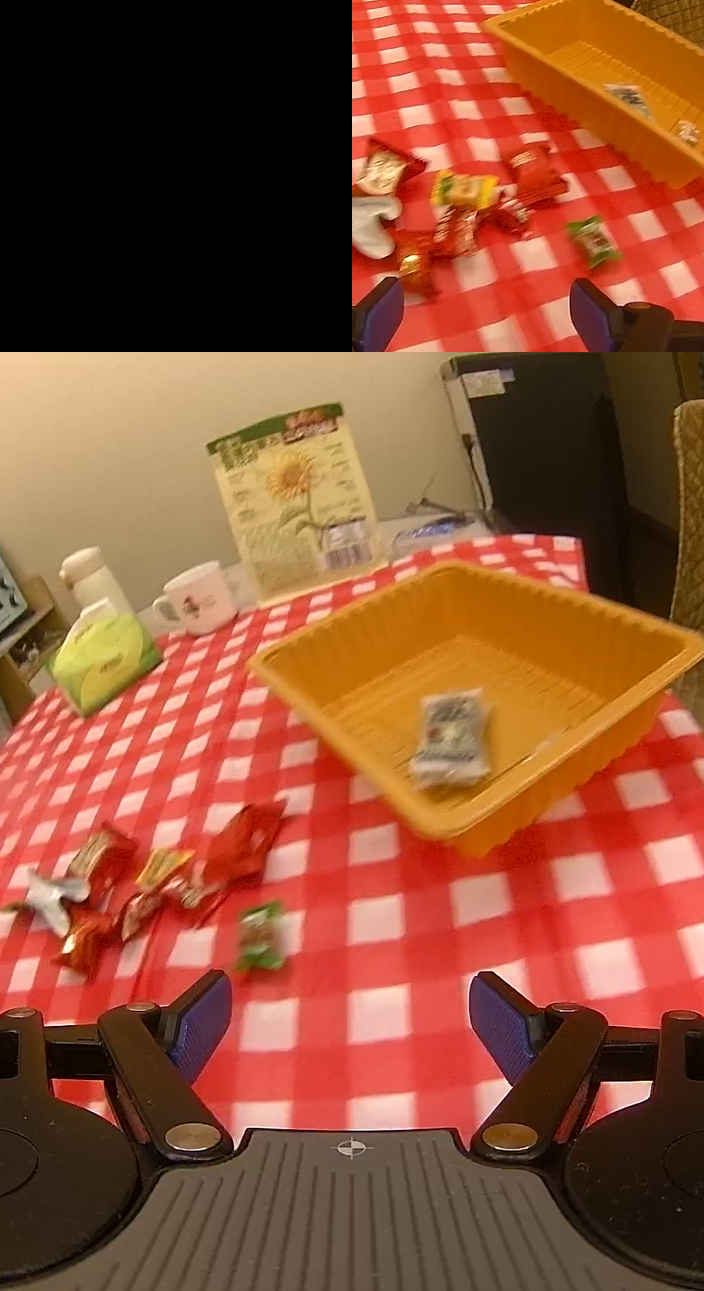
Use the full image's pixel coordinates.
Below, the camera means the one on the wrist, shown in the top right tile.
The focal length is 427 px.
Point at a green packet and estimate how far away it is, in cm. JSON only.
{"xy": [591, 242], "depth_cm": 30.9}
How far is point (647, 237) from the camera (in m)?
0.337
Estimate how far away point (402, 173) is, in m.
0.309
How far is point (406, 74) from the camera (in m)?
0.430
